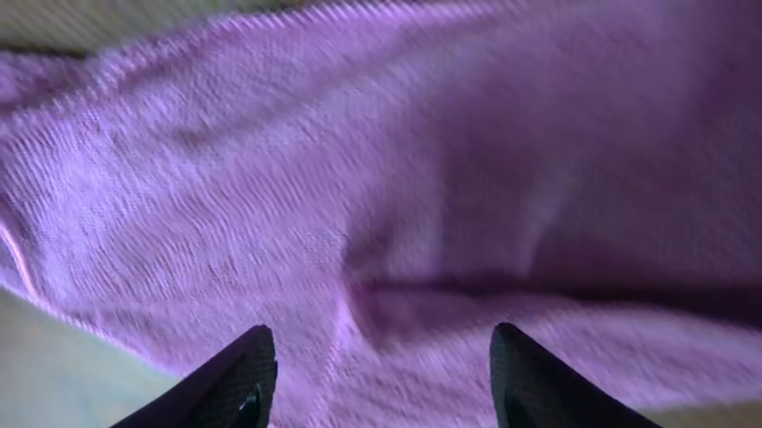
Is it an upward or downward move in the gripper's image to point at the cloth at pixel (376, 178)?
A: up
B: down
A: up
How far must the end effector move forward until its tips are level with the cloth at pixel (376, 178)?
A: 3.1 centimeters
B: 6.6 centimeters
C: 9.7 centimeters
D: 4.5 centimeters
D: 4.5 centimeters
